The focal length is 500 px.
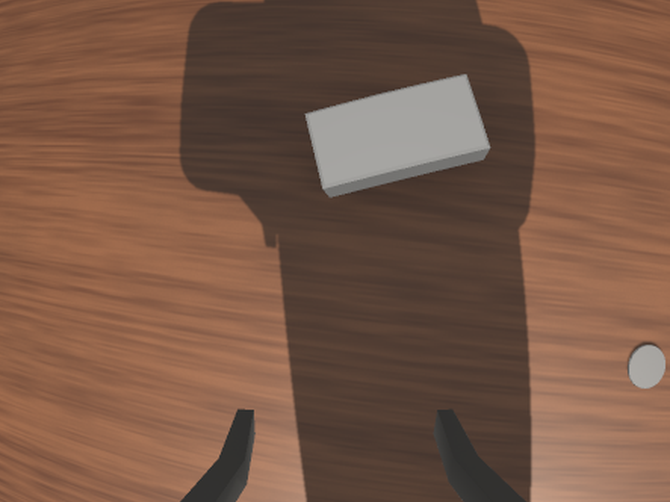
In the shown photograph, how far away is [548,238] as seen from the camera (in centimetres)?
20.3

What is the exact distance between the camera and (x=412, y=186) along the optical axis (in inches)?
8.40

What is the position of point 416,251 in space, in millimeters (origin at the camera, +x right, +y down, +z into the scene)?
(35, 0, 211)

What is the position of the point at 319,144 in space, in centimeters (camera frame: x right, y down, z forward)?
(-0.6, -4.3, 19.8)

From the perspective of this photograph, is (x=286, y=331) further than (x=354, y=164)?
Yes

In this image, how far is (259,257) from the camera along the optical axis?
0.724 ft

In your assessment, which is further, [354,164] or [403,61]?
[403,61]

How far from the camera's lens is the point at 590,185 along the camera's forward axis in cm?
20.2

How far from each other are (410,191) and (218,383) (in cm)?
12.2

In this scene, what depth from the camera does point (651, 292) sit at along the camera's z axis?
194 mm

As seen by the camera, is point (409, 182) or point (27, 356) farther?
point (27, 356)

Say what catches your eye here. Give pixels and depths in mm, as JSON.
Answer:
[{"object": "block", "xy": [397, 135], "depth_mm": 194}, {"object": "coin", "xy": [646, 366], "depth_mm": 190}]

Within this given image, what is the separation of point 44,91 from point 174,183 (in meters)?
0.112

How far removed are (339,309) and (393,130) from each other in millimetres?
78

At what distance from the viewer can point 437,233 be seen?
0.210m

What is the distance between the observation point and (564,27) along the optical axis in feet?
0.684

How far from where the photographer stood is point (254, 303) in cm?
21.9

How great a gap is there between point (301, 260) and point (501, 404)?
0.353 feet
